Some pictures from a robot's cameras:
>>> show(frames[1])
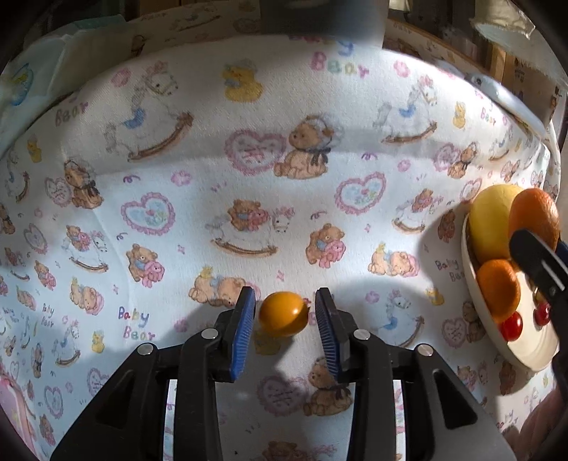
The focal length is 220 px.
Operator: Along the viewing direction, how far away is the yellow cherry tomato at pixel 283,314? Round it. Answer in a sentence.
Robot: In camera coordinates, the yellow cherry tomato at pixel 283,314 has a depth of 4 inches.
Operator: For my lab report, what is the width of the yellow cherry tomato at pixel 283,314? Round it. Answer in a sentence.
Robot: The yellow cherry tomato at pixel 283,314 has a width of 1 inch.
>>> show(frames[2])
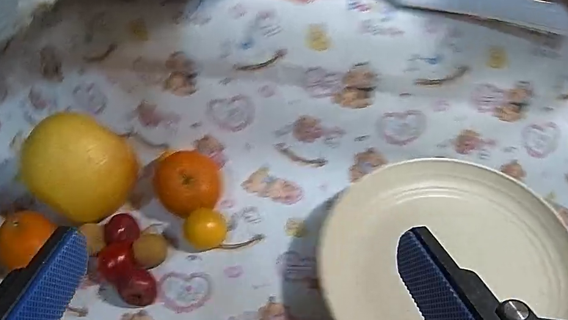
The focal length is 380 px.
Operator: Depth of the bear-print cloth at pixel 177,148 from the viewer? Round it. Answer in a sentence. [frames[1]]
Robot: Relative to the camera, the bear-print cloth at pixel 177,148 sits at a depth of 3 inches.
